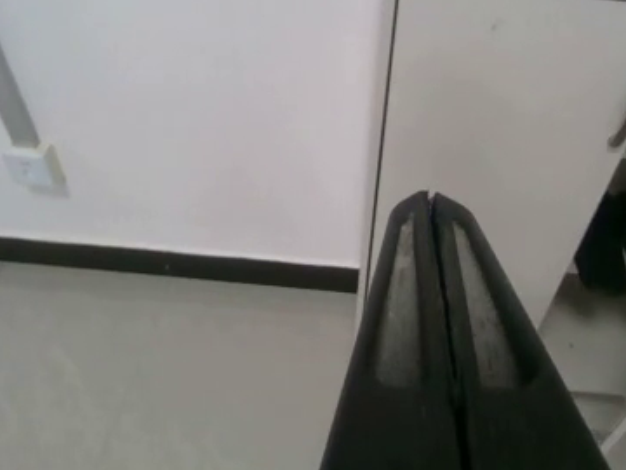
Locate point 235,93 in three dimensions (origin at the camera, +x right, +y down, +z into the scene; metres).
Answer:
(-0.109, -0.204, 0.843)

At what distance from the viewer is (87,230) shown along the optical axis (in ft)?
3.61

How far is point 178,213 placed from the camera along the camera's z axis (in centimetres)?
104.0

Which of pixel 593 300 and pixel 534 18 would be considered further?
pixel 593 300

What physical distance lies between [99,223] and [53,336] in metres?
0.22

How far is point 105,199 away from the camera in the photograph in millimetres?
1037

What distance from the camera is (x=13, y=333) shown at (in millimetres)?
1084

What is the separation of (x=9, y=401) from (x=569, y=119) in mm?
961

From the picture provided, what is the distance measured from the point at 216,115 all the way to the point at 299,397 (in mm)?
483

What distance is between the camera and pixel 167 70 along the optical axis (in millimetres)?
833

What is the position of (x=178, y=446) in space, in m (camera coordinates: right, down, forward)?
(-0.211, 0.335, 0.937)

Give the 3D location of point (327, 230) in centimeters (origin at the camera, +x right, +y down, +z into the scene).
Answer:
(2.8, -0.8, 102.3)

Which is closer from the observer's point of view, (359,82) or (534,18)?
(534,18)

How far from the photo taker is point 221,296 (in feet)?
3.68

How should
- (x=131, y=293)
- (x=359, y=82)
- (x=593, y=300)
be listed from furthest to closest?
1. (x=131, y=293)
2. (x=593, y=300)
3. (x=359, y=82)

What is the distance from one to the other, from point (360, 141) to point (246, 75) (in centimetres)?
18.8

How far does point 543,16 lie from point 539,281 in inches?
13.28

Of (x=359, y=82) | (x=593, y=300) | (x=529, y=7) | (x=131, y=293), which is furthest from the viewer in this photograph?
(x=131, y=293)

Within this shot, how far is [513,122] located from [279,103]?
1.385 ft

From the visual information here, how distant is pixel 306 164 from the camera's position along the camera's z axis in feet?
3.02

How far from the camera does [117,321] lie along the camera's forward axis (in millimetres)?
1092

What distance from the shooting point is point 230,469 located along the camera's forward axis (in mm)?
909
